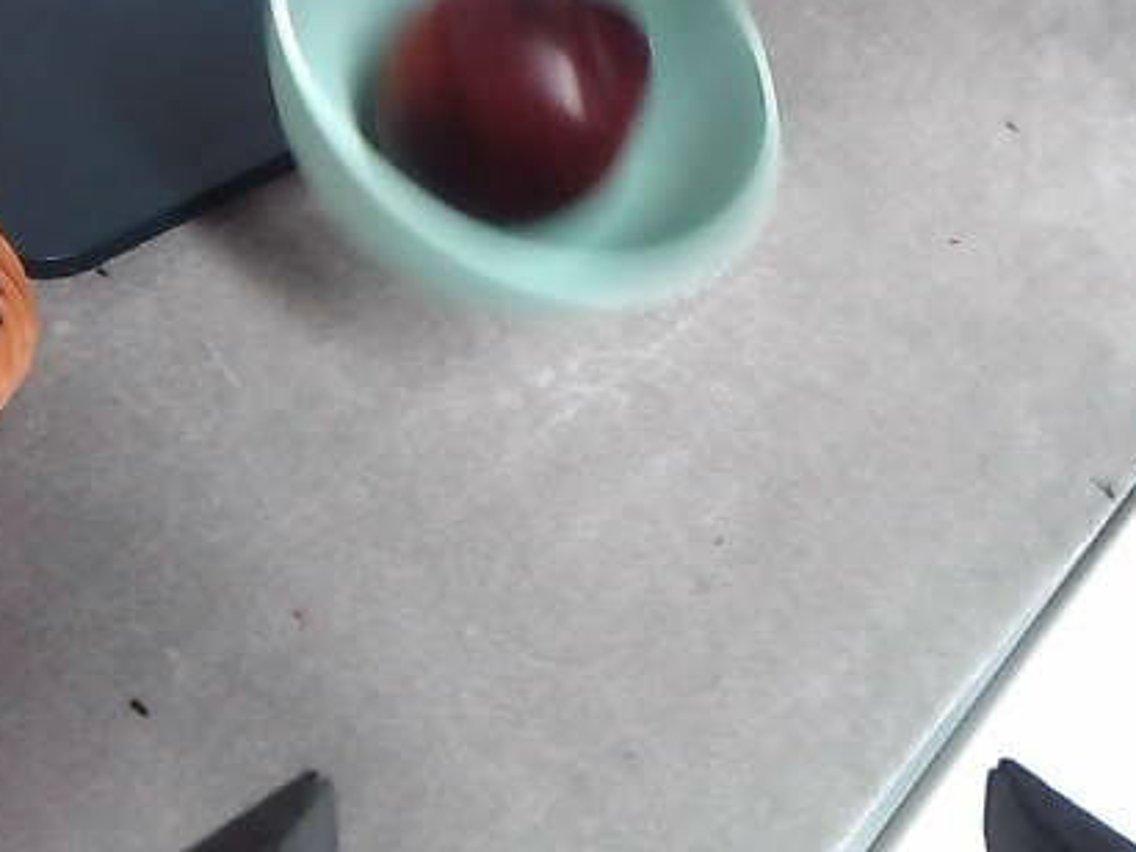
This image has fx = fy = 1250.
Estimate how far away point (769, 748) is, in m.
0.357
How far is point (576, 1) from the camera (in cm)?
31.6
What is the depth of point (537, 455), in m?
0.369
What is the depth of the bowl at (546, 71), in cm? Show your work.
Actual span ~ 13.8 cm
Opposite edges: (272, 71), (767, 71)
Apparent span = 767 - 272 = 495 px
Depth = focal length * actual span / apparent span = 1250 * 13.8 / 495 = 34.8 cm
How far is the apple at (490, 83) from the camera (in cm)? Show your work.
Actual span ~ 6.4 cm
Opposite edges: (395, 38), (620, 145)
Apparent span = sqrt((620 - 395)**2 + (145 - 38)**2) = 249 px
Depth = focal length * actual span / apparent span = 1250 * 6.4 / 249 = 32.1 cm
